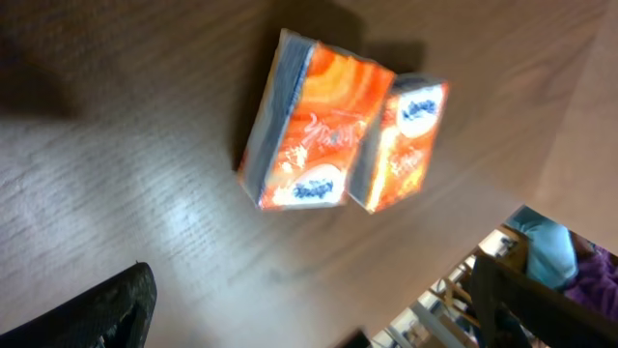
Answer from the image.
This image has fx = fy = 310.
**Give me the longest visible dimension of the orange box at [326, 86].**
7.3 centimetres

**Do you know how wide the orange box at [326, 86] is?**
5.0 centimetres

